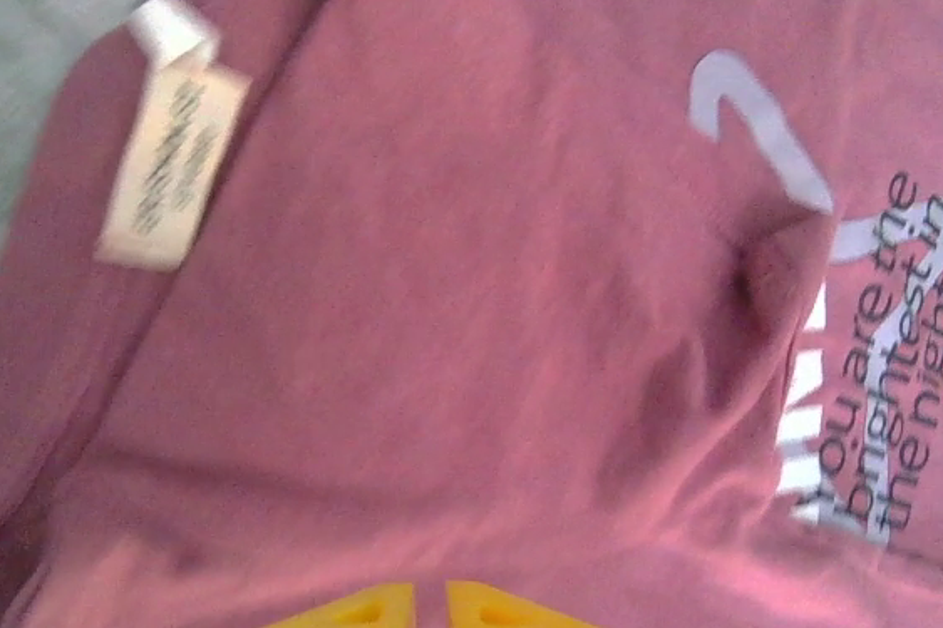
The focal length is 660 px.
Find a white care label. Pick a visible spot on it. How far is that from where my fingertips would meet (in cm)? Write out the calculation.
Where the fingertips would meet: pixel (429, 618), depth ≈ 9.3 cm
White care label: pixel (195, 97), depth ≈ 13.6 cm
Ahead = object depth - fingertip depth = 13.6 - 9.3 = 4.3 cm
Right of the fingertips ≈ -4.8 cm
Down from the fingertips ≈ -9.2 cm
Total distance = sqrt(ahead^2 + right^2 + down^2) = sqrt(4.3^2 + (-4.8)^2 + (-9.2)^2) = 11.2 cm
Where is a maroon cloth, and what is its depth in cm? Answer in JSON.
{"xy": [473, 332], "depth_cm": 16.7}
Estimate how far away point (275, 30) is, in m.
0.143
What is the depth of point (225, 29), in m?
0.139
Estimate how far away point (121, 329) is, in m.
0.136
